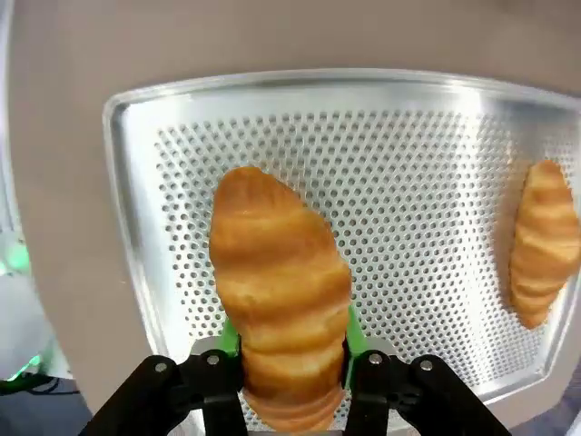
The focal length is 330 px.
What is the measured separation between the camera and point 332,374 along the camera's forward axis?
0.111 meters

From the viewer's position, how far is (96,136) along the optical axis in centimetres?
19.4

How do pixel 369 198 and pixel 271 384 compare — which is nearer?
pixel 271 384

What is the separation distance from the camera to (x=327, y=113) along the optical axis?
198mm

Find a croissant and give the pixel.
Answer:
(539, 242)

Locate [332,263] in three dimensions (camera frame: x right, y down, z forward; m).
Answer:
(0.014, 0.014, 0.113)

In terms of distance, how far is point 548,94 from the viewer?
191 millimetres

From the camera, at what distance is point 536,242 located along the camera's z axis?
0.196m

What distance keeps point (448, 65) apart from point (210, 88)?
163 millimetres

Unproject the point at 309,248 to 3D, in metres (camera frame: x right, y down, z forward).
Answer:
(0.006, 0.008, 0.110)

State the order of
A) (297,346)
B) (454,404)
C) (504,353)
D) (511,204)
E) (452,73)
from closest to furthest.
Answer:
1. (454,404)
2. (297,346)
3. (452,73)
4. (511,204)
5. (504,353)

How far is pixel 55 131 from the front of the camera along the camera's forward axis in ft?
0.623

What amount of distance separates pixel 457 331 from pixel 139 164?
28.3 cm

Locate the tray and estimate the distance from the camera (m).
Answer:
(408,183), 0.212 m

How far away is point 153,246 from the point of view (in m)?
0.216

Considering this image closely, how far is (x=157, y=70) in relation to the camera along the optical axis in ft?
0.609

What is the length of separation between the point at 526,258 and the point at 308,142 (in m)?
0.187

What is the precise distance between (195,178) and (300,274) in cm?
12.7

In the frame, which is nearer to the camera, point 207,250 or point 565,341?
point 207,250
